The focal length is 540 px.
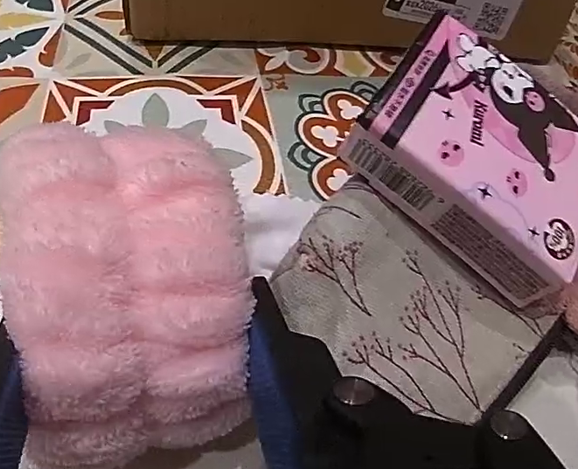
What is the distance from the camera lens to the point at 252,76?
0.219 m

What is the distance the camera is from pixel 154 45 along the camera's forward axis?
8.75 inches

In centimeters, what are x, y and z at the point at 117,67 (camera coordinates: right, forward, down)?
(-7.1, 21.0, -7.0)

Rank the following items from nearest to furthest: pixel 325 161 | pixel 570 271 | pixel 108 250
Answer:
pixel 108 250
pixel 570 271
pixel 325 161

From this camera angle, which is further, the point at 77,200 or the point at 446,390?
the point at 446,390

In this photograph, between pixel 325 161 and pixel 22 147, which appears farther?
pixel 325 161

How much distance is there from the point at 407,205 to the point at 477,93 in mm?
35

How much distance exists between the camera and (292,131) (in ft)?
0.662

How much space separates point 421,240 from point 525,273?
0.102 ft

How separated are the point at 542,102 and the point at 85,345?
133 millimetres

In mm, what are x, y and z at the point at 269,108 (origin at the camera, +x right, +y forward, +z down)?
(-7, 208, -49)

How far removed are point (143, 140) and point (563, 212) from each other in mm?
107

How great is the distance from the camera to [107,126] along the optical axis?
188mm

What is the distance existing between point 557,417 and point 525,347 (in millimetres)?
33

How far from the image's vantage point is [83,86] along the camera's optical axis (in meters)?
0.200

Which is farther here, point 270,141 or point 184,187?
point 270,141

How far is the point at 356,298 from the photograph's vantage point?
135 millimetres

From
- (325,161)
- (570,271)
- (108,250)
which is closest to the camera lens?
(108,250)

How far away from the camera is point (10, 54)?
0.206 meters

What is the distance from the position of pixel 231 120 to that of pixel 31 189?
115 mm

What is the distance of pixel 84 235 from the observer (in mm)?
94

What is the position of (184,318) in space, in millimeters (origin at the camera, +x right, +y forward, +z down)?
(-19, 99, 16)

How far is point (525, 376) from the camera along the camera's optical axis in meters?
0.142
